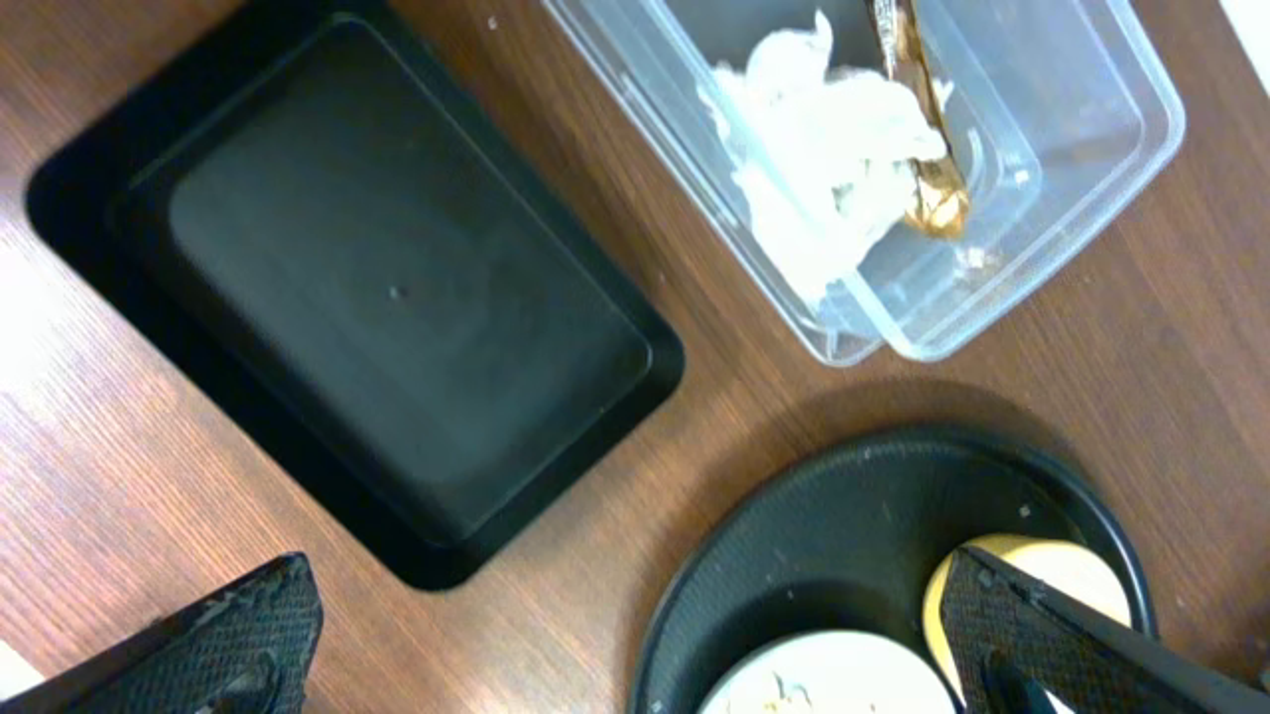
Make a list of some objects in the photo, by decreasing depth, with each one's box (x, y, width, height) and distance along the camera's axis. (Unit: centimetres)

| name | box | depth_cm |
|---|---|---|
| black round tray | [629, 426, 528, 288] | 40.2 |
| yellow round object | [923, 534, 208, 168] | 37.3 |
| gold foil wrapper | [865, 0, 105, 238] | 36.6 |
| clear plastic container | [544, 0, 641, 367] | 35.4 |
| white crumpled plastic bag | [714, 12, 235, 293] | 34.3 |
| black rectangular tray | [28, 0, 655, 589] | 33.6 |

